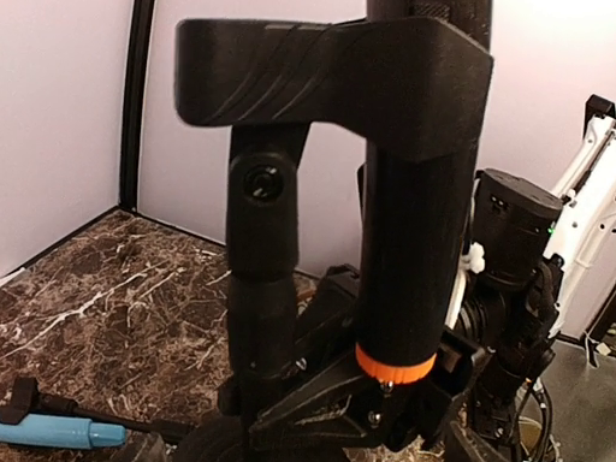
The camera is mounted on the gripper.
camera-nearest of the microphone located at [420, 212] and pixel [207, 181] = microphone located at [420, 212]
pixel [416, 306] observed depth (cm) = 13.3
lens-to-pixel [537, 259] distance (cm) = 22.5
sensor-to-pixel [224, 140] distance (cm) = 74.7
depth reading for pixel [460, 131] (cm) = 10.2
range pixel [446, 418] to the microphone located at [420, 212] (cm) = 11.6
